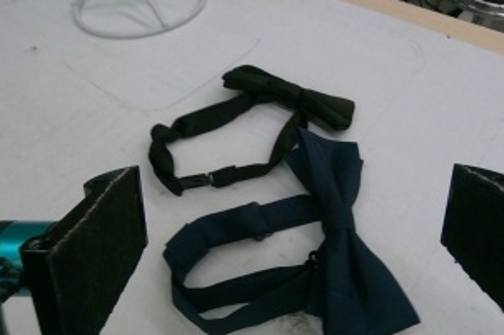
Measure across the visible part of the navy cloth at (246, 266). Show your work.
Real span ~ 9.6 cm
Edge pixels: (172, 293), (354, 228)
Span in pixels = sqrt((354 - 172)**2 + (293 - 228)**2) = 193 px
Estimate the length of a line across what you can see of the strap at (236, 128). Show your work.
Real span ~ 11.8 cm
Edge pixels: (155, 174), (305, 90)
Span in pixels = sqrt((305 - 155)**2 + (174 - 90)**2) = 172 px
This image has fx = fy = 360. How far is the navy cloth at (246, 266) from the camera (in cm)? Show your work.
Distance = focal length * real span / span in pixels = 360 * 9.6 / 193 = 17.9 cm
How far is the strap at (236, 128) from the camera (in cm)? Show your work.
Distance = focal length * real span / span in pixels = 360 * 11.8 / 172 = 24.7 cm
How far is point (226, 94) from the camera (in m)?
0.286
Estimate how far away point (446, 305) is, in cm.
18.0
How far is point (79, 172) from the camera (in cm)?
24.1
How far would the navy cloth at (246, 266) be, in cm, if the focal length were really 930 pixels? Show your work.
Distance = focal length * real span / span in pixels = 930 * 9.6 / 193 = 46.3 cm
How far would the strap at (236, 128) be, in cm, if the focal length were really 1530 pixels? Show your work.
Distance = focal length * real span / span in pixels = 1530 * 11.8 / 172 = 105.0 cm
